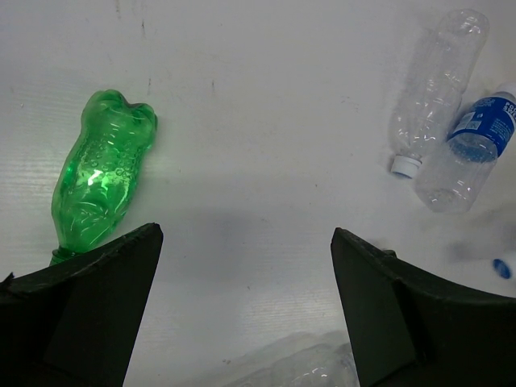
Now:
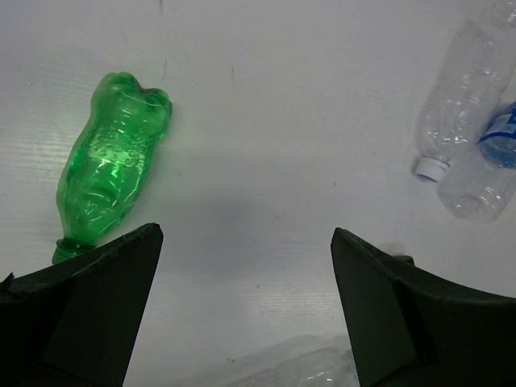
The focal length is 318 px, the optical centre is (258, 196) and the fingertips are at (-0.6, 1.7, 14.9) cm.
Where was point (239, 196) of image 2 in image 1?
[226, 201]
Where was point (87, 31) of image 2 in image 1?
[75, 54]
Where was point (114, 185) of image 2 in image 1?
[105, 195]
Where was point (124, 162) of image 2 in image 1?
[115, 173]
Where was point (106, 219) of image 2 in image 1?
[99, 227]
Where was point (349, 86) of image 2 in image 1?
[323, 94]
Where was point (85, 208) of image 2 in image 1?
[79, 217]
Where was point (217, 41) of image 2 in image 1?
[197, 58]
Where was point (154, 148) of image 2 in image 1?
[142, 159]
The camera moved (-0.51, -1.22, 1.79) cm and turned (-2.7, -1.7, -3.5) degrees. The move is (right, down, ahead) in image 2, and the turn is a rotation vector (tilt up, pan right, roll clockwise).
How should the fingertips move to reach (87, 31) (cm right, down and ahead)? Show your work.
In image 1: (75, 54)
Lens distortion: small
Without the rotation = (75, 54) rotated by (2.7, 1.7, 3.5) degrees = (93, 27)
Shift in x = 93 - 87 = 6 px, too small to triangulate
Estimated depth ~ 26.4 cm
Right of the camera ~ -14.4 cm
Down from the camera ~ -14.0 cm
From the fingertips = (right, down, depth) - fingertips = (-14.4, -14.0, 26.4) - (-0.6, 1.7, 14.9) = (-13.8, -15.7, 11.5) cm
If I closed now, would that point be between the fingertips? no
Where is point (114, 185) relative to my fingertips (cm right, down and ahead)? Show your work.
In image 1: (105, 195)
Lens distortion: small
Without the rotation = (105, 195) rotated by (2.7, 1.7, 3.5) degrees = (117, 171)
Shift in y = 171 - 185 = -14 px
Pixels from centre = 171 - 196 = -25 px
Depth = (focal length * move down - pixels from centre * move ahead) / shift = (318 * (-1.22) - (-25) * 1.79) / (-14) = (-387.96 - (-44.75)) / (-14) = -343.21 / (-14) = 24.5 cm
Right of the camera = (x - centre x) * depth / focal length = (114 - 258) * 24.5 / 318 = -11.1 cm
Down from the camera = (y - centre y) * depth / focal length = (185 - 196) * 24.5 / 318 = -0.8 cm
From the fingertips = (right, down, depth) - fingertips = (-11.1, -0.8, 24.5) - (-0.6, 1.7, 14.9) = (-10.5, -2.5, 9.6) cm
If I closed now, would that point be between the fingertips? no
